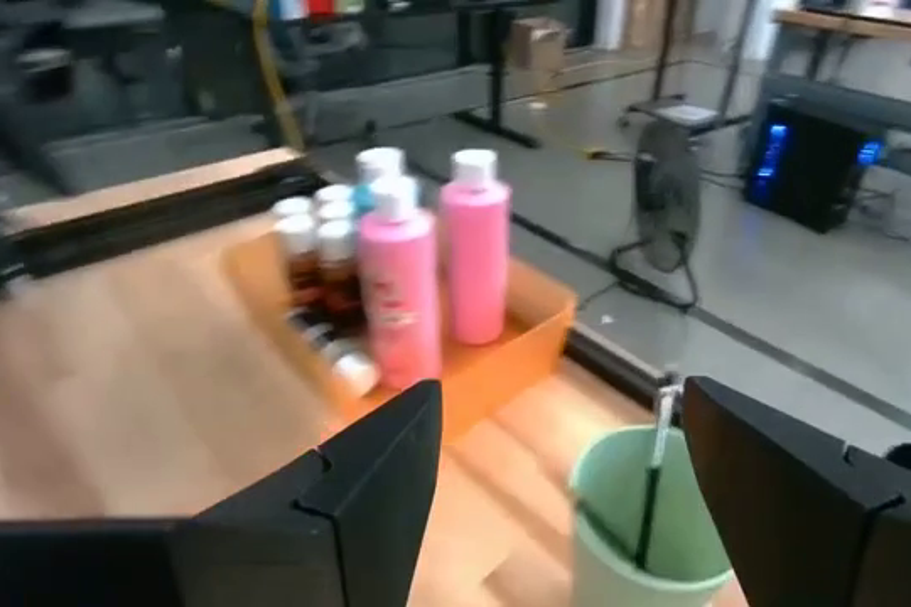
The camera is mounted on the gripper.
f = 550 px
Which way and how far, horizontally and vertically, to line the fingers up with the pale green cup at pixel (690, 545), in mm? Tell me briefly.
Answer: That's 73 millimetres to the right and 151 millimetres down.
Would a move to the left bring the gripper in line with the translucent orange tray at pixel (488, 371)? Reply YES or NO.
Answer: YES.
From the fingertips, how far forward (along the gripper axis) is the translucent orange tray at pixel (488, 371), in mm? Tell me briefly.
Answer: About 238 millimetres, forward only.
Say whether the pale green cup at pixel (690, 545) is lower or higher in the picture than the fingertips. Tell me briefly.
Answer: The pale green cup at pixel (690, 545) is lower in the picture.
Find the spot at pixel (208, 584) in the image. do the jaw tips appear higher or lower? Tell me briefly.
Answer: In the image, the jaw tips appear higher than the spot at pixel (208, 584).
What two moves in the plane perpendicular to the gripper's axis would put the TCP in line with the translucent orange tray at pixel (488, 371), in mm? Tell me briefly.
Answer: You'd move 33 millimetres to the left and 120 millimetres down.
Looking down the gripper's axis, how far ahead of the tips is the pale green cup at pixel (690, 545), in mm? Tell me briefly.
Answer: Close to 113 millimetres.
